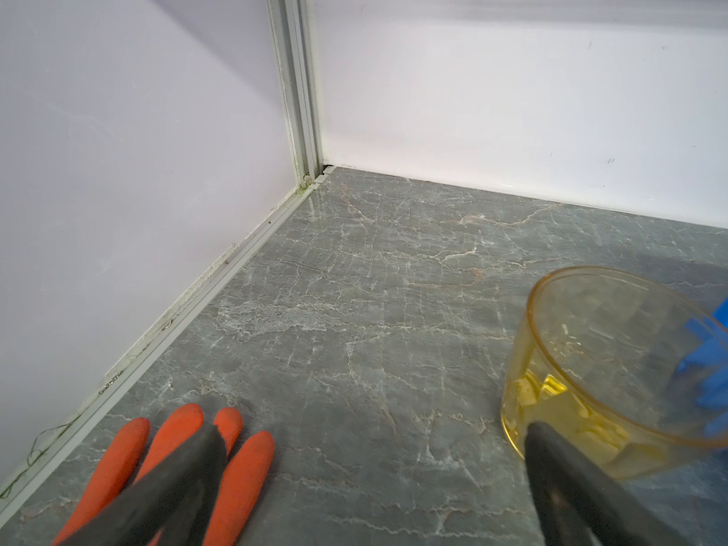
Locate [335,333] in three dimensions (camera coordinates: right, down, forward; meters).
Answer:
(-0.023, 0.045, 0.248)

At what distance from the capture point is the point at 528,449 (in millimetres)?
94

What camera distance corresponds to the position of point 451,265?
0.986ft

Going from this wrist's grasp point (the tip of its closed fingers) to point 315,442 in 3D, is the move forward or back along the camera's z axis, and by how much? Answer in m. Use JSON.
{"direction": "forward", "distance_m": 0.097}

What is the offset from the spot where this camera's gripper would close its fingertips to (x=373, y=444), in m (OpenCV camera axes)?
(0.005, 0.049, 0.095)

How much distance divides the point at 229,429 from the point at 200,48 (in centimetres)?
31.9

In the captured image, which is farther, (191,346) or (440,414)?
(191,346)

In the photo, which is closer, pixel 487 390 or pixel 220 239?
pixel 487 390

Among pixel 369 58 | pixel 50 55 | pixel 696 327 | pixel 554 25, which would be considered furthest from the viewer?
pixel 369 58

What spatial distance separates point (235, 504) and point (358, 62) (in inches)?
17.31

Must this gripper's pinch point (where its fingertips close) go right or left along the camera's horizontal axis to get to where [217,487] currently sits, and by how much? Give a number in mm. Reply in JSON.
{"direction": "left", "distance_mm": 46}

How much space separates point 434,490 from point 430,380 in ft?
0.204

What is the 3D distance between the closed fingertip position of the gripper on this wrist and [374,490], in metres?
0.101

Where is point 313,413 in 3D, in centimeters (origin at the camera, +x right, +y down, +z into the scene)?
(-3.3, 8.6, 20.4)

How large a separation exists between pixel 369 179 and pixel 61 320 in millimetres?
341

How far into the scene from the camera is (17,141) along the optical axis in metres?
0.193

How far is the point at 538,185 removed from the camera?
15.72 inches

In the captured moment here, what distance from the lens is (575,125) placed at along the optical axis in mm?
353

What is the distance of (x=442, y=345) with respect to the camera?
23.6 cm

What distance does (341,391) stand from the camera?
0.214m

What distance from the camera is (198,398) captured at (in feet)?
0.703

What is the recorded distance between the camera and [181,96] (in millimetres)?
287

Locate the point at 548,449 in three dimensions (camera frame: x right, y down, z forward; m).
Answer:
(0.050, 0.045, 0.083)

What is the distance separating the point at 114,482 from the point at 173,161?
24.4cm

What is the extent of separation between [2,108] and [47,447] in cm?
22.3

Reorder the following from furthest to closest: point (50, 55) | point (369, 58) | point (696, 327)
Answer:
point (369, 58) → point (50, 55) → point (696, 327)

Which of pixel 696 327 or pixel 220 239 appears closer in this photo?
pixel 696 327
